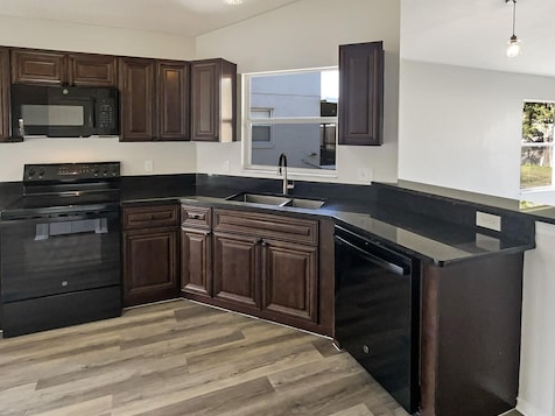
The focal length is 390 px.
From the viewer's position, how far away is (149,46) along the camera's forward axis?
3.73 metres

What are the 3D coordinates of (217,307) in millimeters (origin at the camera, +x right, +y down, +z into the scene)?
(-511, 829, 3294)

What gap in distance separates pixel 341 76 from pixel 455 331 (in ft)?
6.55

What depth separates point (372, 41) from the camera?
3060mm

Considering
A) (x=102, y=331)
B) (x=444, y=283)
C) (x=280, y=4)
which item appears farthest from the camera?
(x=280, y=4)

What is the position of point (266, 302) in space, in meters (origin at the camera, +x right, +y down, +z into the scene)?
(-0.09, 0.73, 3.05)

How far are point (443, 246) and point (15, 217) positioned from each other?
279 centimetres

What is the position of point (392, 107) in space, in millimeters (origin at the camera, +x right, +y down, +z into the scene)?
(900, -795, 3074)

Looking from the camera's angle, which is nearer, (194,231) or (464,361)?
(464,361)

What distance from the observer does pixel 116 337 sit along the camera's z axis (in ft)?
9.16

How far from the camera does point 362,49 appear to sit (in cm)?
291

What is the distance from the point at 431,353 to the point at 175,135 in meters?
2.84

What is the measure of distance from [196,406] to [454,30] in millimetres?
4736

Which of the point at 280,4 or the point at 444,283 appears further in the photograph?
the point at 280,4

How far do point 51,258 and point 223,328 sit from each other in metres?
1.38

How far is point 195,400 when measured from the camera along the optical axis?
85.3 inches

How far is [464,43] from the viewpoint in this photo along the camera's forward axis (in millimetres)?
5052

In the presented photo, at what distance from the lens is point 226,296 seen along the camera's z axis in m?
3.22

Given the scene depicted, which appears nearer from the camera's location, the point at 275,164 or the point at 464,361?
the point at 464,361

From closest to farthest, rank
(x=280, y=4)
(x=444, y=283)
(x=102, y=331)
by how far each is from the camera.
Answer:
(x=444, y=283) < (x=102, y=331) < (x=280, y=4)

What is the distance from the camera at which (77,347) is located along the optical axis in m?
2.64

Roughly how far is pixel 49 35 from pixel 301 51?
2.27 m

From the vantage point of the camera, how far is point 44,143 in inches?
133
